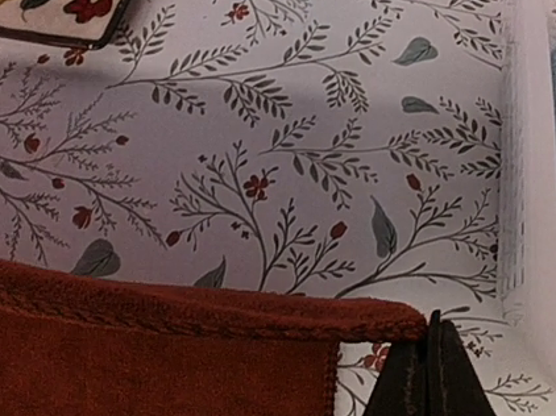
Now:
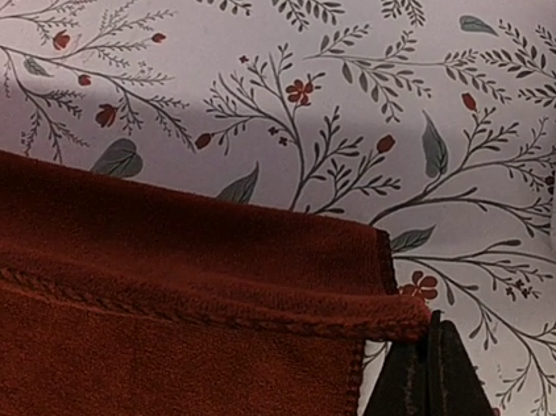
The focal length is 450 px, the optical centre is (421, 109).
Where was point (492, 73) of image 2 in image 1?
[434, 151]
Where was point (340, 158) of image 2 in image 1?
[298, 247]
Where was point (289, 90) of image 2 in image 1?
[246, 186]
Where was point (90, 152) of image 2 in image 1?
[71, 252]
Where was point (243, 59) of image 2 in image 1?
[201, 159]
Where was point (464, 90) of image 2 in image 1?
[408, 171]
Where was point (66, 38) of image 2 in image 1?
[36, 142]
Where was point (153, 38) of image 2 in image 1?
[117, 141]
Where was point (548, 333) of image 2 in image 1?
[502, 386]
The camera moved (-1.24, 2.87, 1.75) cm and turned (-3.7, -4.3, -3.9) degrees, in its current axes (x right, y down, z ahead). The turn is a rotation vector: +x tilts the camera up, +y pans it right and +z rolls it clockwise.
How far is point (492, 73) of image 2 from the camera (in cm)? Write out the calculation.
In image 1: (434, 151)
Lens distortion: small
With the camera's turn undone = (434, 151) rotated by (3.7, 4.3, 3.9) degrees = (466, 124)
Parallax in y = 124 - 73 = 51 px
Pixels from centre = 124 - 109 = 15 px
Depth = (focal length × move down - pixels from centre × move ahead) / parallax = (450 × 2.87 - 15 × 1.75) / 51 = (1291.5 - 26.25) / 51 = 1265.25 / 51 = 24.8 cm
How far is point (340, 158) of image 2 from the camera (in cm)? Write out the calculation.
In image 1: (298, 247)
Lens distortion: too large to triangulate
Depth ≈ 20.0 cm
